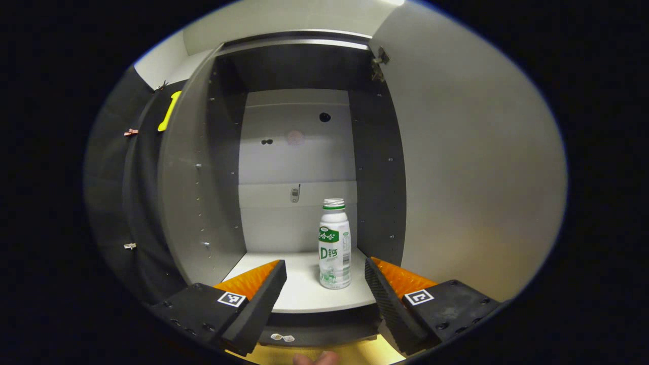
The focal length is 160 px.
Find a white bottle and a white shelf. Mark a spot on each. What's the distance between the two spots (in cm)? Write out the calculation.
White bottle: at (334, 246), depth ≈ 25.4 cm
White shelf: at (299, 294), depth ≈ 23.7 cm
Offset across the image ≈ 13.4 cm
Depth offset = 25.4 − 23.7 = 1.7 cm
Straight-line distance = √(offset across the image² + depth offset²) = √(13.4² + 1.7²) = 13.5 cm
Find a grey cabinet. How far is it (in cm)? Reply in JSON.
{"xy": [203, 192], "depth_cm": 24.8}
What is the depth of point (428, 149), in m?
0.171
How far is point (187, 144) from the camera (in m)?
0.192
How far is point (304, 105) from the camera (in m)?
0.486
